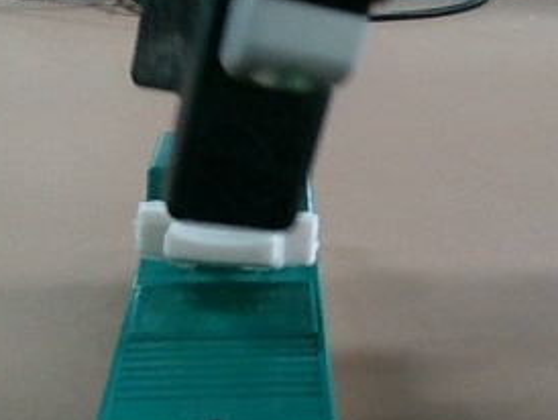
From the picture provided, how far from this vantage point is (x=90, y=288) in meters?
0.237

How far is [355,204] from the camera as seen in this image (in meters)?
0.287

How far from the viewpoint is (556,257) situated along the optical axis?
250 mm

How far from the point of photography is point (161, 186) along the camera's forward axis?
196 millimetres

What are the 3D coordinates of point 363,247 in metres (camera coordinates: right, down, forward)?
(0.028, 0.012, 0.257)

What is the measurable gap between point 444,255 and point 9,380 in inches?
5.28

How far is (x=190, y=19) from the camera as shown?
200 millimetres

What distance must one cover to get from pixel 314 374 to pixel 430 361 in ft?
0.197

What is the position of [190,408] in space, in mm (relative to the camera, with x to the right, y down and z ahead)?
(-16, 36, 144)

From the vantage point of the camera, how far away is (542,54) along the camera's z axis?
0.473 metres

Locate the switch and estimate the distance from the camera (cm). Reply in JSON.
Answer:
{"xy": [216, 386], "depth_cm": 14.9}

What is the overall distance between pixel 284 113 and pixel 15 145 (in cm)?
22.8

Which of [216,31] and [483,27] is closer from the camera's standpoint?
[216,31]

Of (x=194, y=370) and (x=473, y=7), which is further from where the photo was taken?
(x=473, y=7)

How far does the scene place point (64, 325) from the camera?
8.64 inches

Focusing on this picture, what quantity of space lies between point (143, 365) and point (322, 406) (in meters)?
0.037

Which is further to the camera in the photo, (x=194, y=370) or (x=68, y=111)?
(x=68, y=111)

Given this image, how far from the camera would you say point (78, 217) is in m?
0.280
